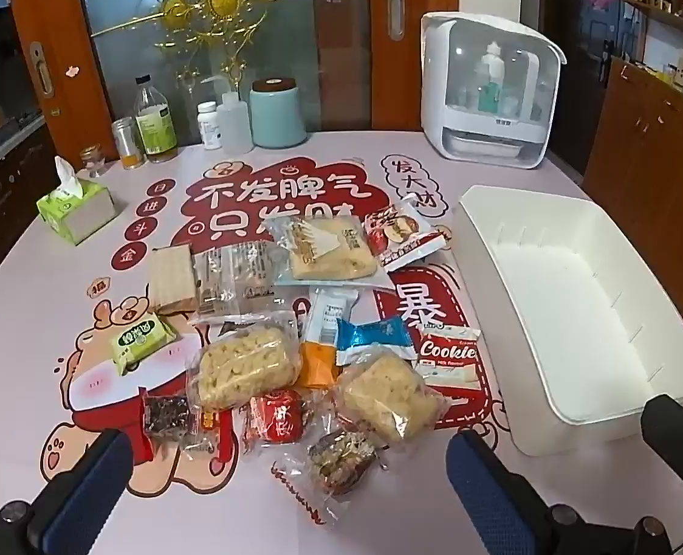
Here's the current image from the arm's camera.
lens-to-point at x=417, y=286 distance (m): 0.435
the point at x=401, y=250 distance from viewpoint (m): 0.431
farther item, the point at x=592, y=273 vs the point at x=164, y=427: point at x=592, y=273
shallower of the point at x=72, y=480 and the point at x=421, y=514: point at x=72, y=480
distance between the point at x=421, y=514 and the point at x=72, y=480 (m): 0.262
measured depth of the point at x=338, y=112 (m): 0.823
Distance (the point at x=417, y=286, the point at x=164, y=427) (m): 0.311
